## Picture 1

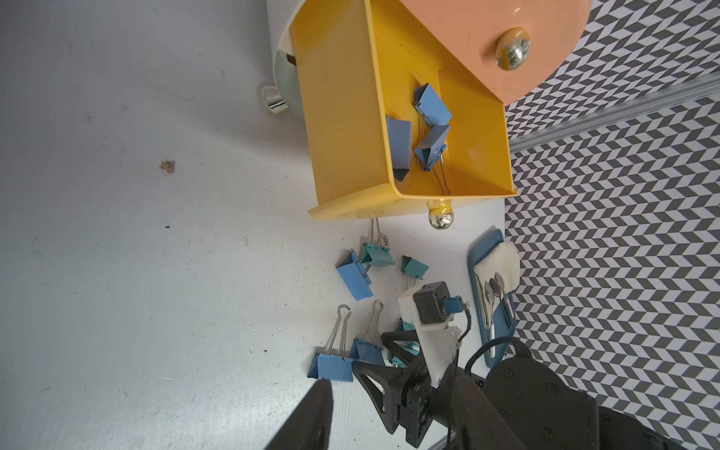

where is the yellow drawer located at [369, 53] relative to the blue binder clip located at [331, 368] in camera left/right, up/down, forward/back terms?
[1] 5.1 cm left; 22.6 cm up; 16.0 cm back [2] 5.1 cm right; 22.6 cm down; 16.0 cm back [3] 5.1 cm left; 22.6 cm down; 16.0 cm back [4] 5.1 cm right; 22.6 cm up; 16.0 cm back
4
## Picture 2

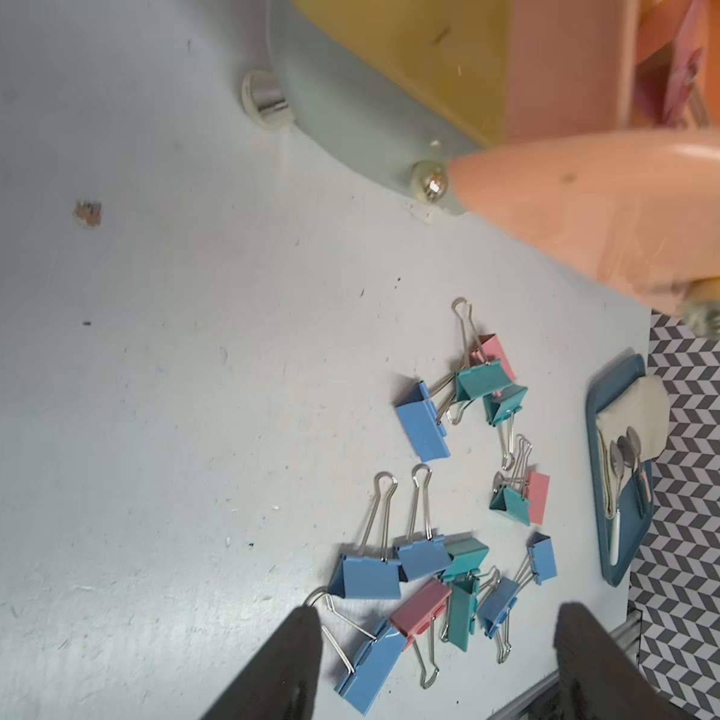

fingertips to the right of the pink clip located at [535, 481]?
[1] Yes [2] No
2
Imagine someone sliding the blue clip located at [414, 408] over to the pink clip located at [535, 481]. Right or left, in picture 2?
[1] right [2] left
1
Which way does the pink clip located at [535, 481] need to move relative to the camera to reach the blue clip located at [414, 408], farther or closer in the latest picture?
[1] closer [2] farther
1
